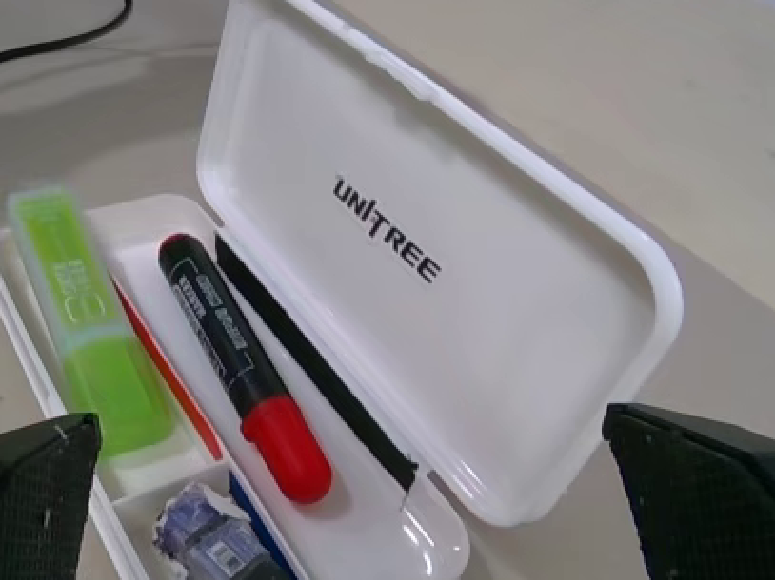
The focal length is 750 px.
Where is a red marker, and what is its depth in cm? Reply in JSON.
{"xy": [273, 421], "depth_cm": 23.0}
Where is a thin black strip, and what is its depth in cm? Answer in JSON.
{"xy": [362, 423], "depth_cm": 24.6}
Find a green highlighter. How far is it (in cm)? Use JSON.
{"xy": [111, 379], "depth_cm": 23.8}
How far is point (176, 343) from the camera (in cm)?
27.5
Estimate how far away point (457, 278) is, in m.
0.225
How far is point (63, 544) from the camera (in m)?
0.087
